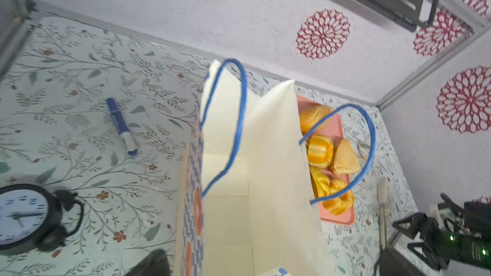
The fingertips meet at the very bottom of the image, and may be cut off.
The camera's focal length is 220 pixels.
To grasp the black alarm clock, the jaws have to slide left.
